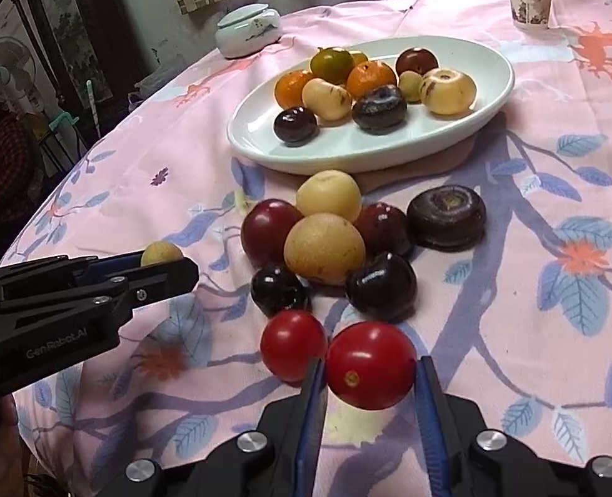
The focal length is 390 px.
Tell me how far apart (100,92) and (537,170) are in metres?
1.939

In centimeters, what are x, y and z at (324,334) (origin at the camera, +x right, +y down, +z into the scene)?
(0.8, 3.8, 16.7)

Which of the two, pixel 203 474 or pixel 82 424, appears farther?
pixel 82 424

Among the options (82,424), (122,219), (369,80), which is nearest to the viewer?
(82,424)

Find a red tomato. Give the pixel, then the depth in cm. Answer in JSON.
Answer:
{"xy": [371, 364], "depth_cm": 10.9}

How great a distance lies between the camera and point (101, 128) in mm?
1714

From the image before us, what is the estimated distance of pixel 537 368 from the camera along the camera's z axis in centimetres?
13.5

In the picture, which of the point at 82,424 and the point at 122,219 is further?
the point at 122,219

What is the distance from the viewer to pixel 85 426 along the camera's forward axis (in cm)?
17.4

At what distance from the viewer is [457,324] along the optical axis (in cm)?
16.7

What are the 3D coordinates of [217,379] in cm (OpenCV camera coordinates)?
(-4.7, 6.6, 18.7)

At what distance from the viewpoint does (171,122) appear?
522mm

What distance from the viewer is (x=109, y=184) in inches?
17.75

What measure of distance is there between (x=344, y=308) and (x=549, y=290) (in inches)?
4.09

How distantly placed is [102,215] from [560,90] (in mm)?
482

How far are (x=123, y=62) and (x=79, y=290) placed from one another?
1.871 meters

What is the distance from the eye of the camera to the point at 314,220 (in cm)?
19.5

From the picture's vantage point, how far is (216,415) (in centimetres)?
16.4
